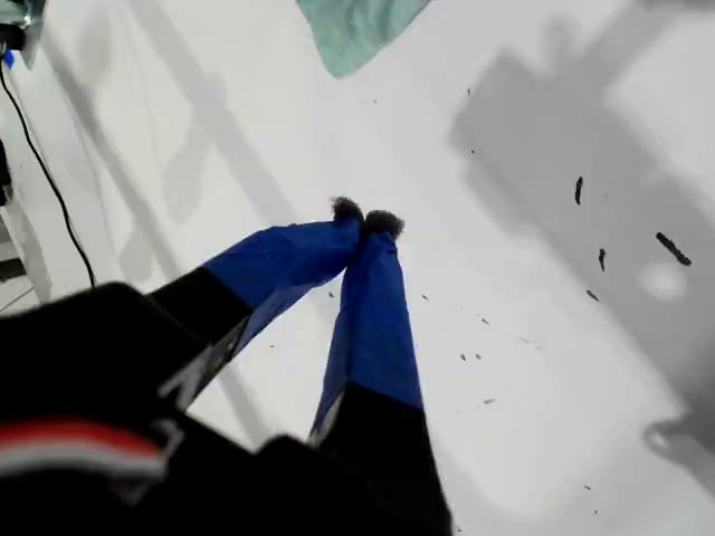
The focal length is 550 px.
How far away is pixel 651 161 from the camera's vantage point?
8.28 inches

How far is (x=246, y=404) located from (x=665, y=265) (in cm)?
32.3

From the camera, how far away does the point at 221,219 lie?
15.75 inches

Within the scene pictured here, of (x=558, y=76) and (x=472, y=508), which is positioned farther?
(x=472, y=508)

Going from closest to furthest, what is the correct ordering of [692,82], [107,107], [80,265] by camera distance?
[692,82] < [107,107] < [80,265]

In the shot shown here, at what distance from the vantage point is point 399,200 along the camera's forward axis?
28.7 centimetres

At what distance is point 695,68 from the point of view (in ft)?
0.64

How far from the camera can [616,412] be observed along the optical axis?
0.25 metres

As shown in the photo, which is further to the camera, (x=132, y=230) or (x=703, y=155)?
(x=132, y=230)

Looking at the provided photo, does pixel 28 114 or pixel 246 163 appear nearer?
pixel 246 163

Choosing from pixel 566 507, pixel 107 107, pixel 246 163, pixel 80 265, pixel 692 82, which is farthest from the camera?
pixel 80 265

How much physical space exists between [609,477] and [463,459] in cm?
7.7

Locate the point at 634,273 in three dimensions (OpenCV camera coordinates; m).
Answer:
(0.114, 0.001, 0.226)

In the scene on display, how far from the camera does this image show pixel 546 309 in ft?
0.83

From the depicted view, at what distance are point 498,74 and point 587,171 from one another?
5.6 cm

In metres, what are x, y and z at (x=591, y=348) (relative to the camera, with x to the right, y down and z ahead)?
(0.106, 0.036, 0.246)

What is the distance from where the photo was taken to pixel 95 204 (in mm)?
550

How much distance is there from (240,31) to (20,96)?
397mm

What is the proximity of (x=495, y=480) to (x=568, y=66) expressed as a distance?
21.1 centimetres

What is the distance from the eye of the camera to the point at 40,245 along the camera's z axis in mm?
708

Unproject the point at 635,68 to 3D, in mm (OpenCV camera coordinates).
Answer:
(104, -75, 205)

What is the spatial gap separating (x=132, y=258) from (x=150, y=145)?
12.8 centimetres

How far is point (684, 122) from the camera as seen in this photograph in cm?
20.0
